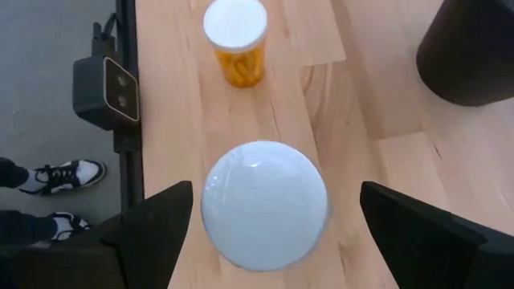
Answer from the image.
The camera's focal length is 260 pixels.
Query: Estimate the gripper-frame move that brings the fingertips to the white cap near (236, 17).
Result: left by 2.4 cm, up by 7.6 cm and forward by 10.4 cm
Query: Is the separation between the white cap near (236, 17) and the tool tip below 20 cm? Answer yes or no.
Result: yes
